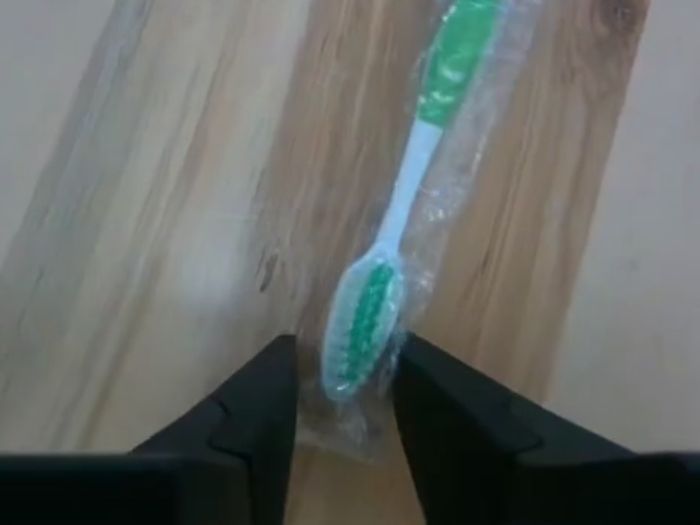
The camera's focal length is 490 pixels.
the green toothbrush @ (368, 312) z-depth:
9cm
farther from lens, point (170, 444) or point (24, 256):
point (24, 256)
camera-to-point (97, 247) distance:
10cm
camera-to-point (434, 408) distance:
8cm
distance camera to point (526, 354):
10cm
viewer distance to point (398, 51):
11cm
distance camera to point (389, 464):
10cm
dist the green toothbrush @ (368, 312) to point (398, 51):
6cm
